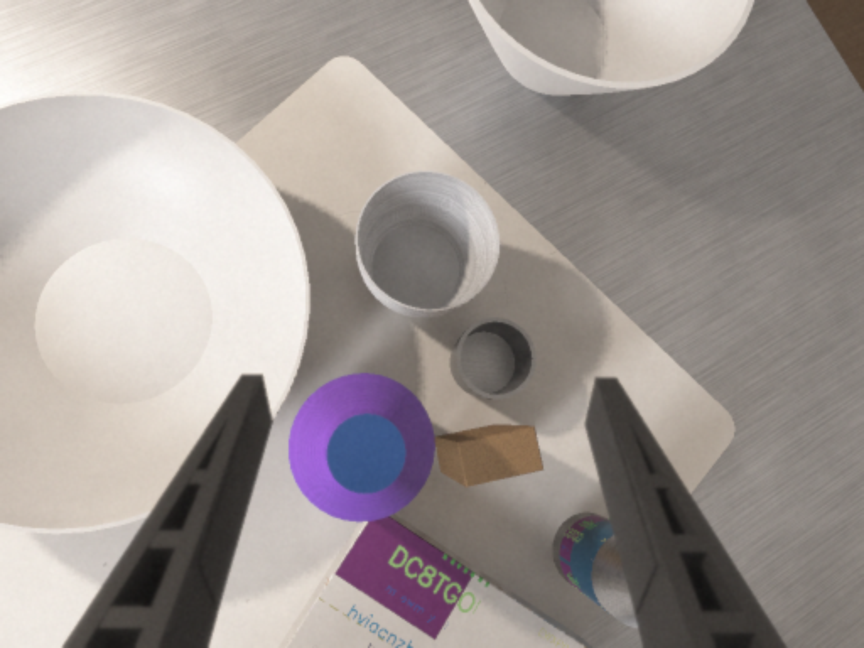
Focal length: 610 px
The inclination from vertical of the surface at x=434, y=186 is 3 deg.
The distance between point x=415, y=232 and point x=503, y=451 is 0.18 m.
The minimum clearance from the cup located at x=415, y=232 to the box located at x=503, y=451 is 0.08 m.
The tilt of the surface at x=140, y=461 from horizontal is 34 deg.
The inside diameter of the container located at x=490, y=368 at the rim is 0.05 m.
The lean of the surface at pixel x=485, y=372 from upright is 90 deg.
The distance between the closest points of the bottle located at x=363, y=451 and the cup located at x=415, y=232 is 0.05 m.
